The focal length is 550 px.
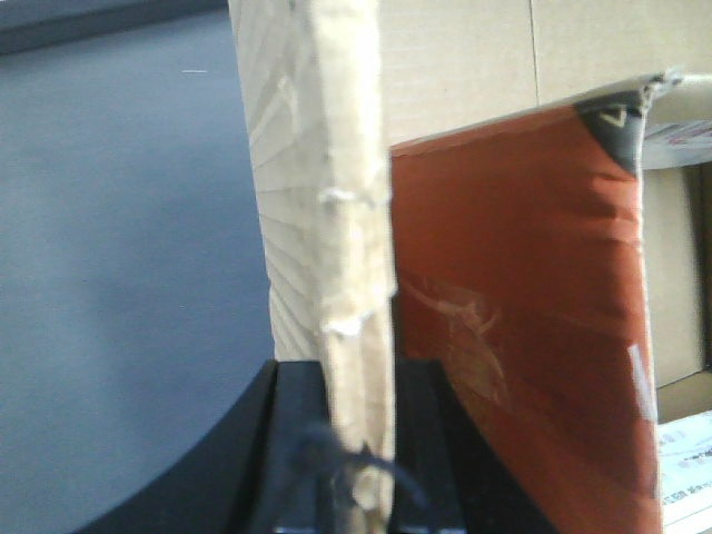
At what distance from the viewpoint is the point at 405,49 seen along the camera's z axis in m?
0.27

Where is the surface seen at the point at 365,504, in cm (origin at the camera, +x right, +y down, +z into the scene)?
(0.3, 3.6, 7.5)

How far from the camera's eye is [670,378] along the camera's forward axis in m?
0.30

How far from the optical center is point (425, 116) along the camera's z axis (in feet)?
0.89

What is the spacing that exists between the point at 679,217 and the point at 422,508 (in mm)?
300

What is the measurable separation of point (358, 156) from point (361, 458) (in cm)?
4.3

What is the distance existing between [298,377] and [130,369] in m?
0.50

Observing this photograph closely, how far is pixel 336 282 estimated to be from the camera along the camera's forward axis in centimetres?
8.1

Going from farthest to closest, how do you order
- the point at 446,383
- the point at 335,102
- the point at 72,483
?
the point at 72,483 → the point at 446,383 → the point at 335,102

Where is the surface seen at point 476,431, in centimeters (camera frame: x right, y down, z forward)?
(2.1, 2.9, 8.6)

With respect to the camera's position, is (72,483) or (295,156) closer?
(295,156)

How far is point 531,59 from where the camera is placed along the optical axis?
290 millimetres

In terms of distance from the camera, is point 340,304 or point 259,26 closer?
point 340,304

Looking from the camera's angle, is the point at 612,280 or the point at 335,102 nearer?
the point at 335,102

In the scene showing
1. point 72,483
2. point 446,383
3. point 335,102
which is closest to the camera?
point 335,102

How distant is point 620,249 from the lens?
0.10m

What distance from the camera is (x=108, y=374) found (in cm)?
53.5

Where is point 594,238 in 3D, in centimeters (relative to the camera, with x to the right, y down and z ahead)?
(4.7, -0.1, 10.3)

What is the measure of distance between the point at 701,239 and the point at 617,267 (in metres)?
0.26

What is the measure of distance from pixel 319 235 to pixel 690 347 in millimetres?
306

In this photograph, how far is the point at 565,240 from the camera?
0.11 m

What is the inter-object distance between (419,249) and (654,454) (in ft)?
0.31

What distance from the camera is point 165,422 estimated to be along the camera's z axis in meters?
0.52
